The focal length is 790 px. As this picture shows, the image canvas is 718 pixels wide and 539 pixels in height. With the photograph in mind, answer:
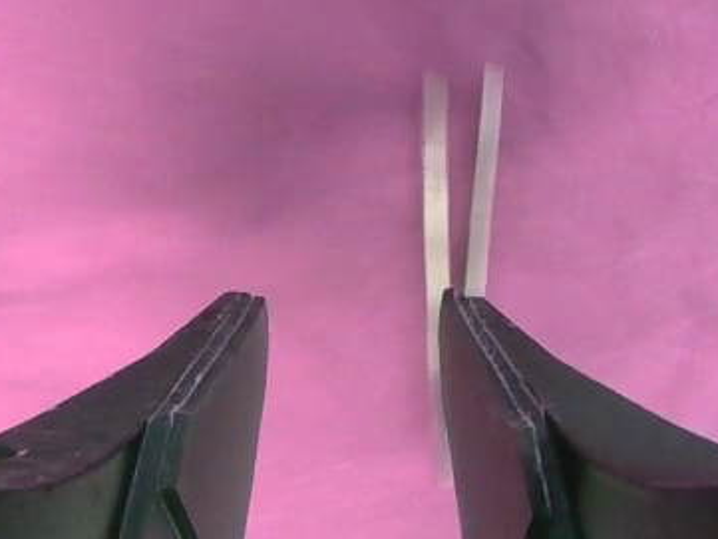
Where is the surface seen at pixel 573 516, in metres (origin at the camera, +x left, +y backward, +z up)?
(-0.018, -0.066, -0.020)

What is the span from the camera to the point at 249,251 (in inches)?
6.55

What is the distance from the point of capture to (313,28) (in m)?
0.137

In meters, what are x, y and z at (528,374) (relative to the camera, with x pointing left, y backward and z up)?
(-0.021, -0.100, -0.013)

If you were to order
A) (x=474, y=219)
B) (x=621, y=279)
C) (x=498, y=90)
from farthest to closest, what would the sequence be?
(x=621, y=279)
(x=474, y=219)
(x=498, y=90)

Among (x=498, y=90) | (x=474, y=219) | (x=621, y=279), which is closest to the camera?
(x=498, y=90)

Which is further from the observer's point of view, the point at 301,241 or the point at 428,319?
the point at 428,319

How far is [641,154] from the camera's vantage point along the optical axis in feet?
0.581

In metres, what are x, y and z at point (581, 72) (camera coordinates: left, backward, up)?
(-0.046, -0.158, 0.041)

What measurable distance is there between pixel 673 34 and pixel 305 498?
6.13 inches

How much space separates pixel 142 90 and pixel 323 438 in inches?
4.42

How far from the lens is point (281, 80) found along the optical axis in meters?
0.142

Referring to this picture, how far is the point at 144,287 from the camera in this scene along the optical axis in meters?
0.165

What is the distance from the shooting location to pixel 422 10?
0.140m

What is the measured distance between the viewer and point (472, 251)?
0.183 meters

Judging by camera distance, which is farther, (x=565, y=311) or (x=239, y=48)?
(x=565, y=311)

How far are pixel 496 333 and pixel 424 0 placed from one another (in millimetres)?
63

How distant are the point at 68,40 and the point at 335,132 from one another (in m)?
0.052

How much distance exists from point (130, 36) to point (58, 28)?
0.038ft

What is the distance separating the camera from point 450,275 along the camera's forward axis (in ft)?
0.610

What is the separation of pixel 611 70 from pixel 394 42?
0.160 ft

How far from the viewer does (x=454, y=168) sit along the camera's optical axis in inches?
6.54

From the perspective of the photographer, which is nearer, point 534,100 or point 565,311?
point 534,100
